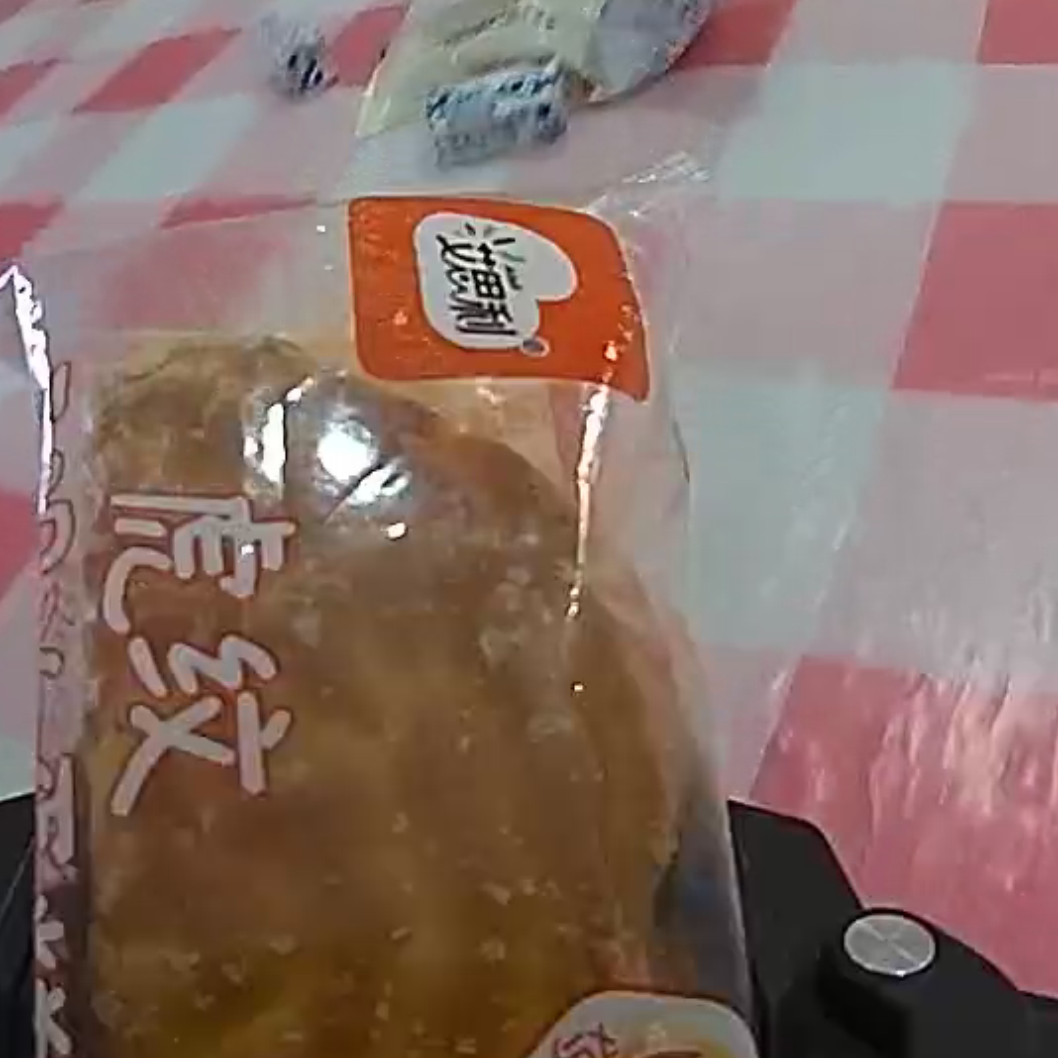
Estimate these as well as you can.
I need the width of the orange label at (452,282). In centimetres, please. Answer in JSON.
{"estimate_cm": 2.6}

Give me the depth of the orange label at (452,282). In centimetres, please. Answer in JSON.
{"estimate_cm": 10.7}

